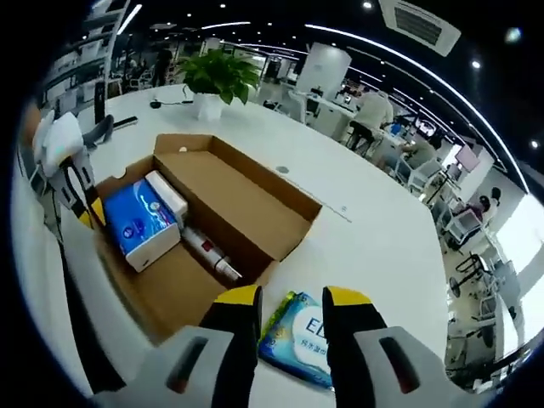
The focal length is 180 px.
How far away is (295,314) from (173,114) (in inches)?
34.77

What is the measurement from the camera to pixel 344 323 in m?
0.065

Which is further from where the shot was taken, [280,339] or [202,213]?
[202,213]

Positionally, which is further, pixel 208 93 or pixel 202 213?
pixel 208 93

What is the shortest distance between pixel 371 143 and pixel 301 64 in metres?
4.216

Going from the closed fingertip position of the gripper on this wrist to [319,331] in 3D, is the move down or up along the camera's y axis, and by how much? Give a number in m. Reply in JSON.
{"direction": "down", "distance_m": 0.089}

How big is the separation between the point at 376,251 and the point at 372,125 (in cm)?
237.4

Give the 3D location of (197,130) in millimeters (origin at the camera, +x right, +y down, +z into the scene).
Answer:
(-325, -285, 559)

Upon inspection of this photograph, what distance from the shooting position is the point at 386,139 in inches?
96.81

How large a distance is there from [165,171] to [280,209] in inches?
8.56

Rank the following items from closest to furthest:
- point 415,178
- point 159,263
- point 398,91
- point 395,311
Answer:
point 159,263, point 395,311, point 415,178, point 398,91

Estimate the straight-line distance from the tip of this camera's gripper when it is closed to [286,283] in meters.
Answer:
0.165

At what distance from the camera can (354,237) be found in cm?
41.3

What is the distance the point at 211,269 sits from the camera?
9.51 inches

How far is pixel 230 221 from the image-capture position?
219mm

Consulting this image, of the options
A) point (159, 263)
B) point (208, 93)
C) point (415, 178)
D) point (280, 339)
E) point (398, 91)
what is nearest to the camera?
point (280, 339)

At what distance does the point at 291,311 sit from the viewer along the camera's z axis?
19.7cm

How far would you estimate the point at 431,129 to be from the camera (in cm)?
216.8

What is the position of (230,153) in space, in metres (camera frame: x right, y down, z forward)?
(-0.120, -0.119, 0.366)

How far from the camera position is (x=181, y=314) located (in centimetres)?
18.2

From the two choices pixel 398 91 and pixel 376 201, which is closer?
pixel 376 201

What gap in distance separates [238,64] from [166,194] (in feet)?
1.973

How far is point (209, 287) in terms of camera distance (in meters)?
0.225

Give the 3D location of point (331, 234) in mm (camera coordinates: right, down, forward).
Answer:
(102, 59, 395)

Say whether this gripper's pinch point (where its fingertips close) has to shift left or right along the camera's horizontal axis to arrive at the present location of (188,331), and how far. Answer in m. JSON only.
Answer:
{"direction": "left", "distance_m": 0.052}

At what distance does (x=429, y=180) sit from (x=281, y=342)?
2923 millimetres

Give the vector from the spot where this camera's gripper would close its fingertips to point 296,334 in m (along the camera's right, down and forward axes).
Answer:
(0.000, 0.086, 0.036)
